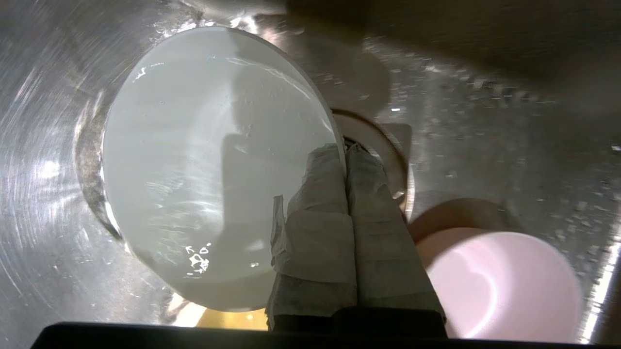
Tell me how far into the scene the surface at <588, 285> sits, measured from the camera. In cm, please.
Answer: The depth is 24.6 cm.
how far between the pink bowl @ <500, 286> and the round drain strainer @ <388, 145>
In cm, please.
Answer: Roughly 14.5 cm.
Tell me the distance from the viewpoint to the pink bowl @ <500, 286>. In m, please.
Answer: About 0.244 m from the camera.
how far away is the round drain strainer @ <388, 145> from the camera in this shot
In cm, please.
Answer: Approximately 22.7 cm.
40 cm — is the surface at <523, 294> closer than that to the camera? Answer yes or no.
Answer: yes
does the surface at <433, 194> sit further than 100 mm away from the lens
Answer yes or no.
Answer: yes
